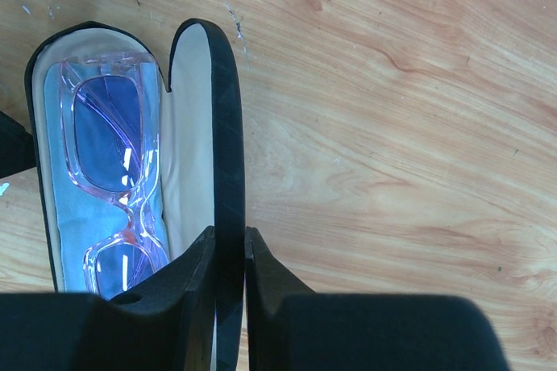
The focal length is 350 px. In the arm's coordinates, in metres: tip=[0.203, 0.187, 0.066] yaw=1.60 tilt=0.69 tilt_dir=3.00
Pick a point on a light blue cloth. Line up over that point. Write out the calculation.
Light blue cloth: pixel (91, 219)
Where the gripper would land: (223, 208)
Error right in the image ≈ -0.065 m
Error up in the image ≈ 0.004 m
Image right, in the arm's axes = (cos(yaw), sin(yaw)) = (cos(1.60), sin(1.60)) = (-0.029, 1.000)
Image up, in the arm's axes = (-sin(yaw), cos(yaw)) = (-1.000, -0.029)
Move = error right × image right + error up × image up = -0.065 × (-0.029, 1.000) + 0.004 × (-1.000, -0.029) = (-0.002, -0.065) m
Target = tip + move = (0.203, 0.187) + (-0.002, -0.065) = (0.201, 0.122) m
Distance to move = √((-0.002)² + (-0.065)²) = 0.065 m
Lined up before the move (within 0.02 m)? 0.065 ≥ 0.02, so no
